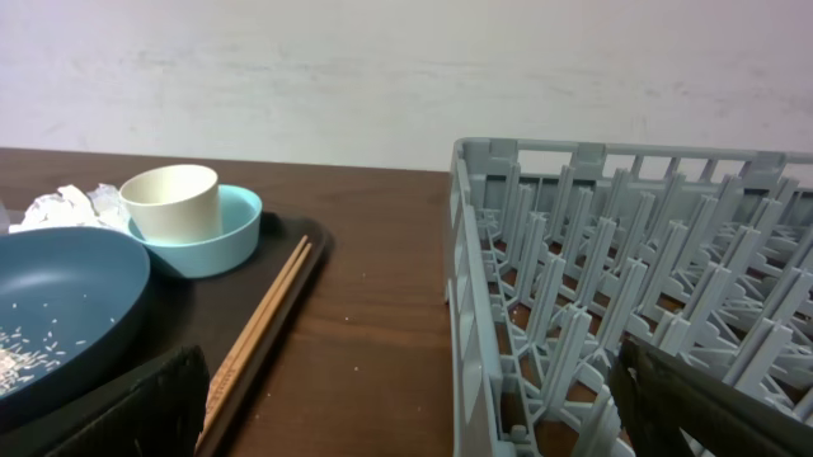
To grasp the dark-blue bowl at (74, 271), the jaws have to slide left.
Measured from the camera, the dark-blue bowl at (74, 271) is 361 mm away.
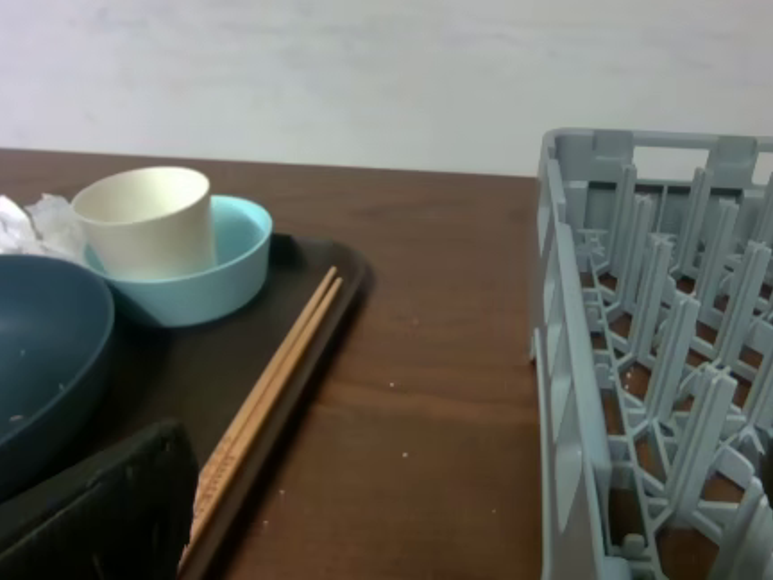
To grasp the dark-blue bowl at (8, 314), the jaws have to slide left.
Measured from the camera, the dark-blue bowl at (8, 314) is 361 mm away.
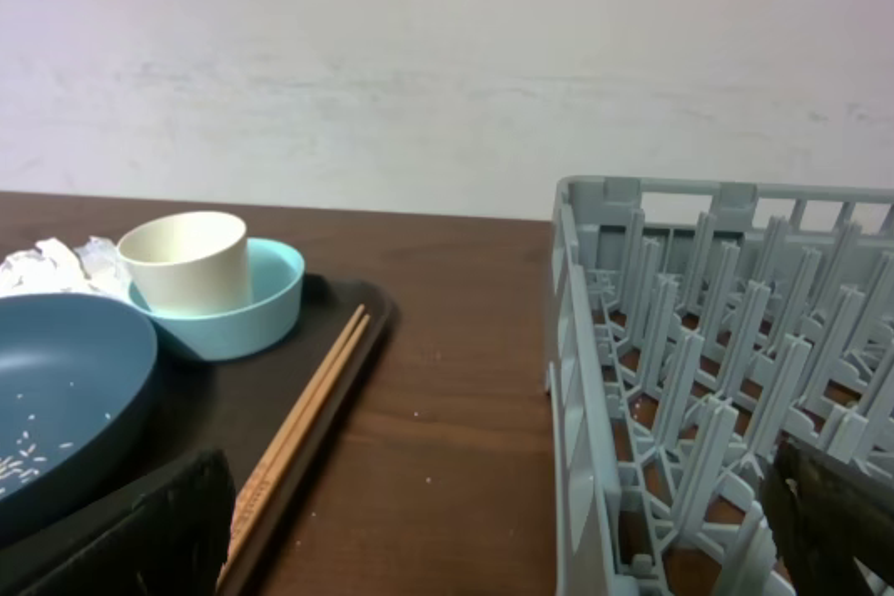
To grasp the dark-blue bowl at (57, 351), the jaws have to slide left.
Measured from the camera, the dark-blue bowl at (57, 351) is 361 mm away.
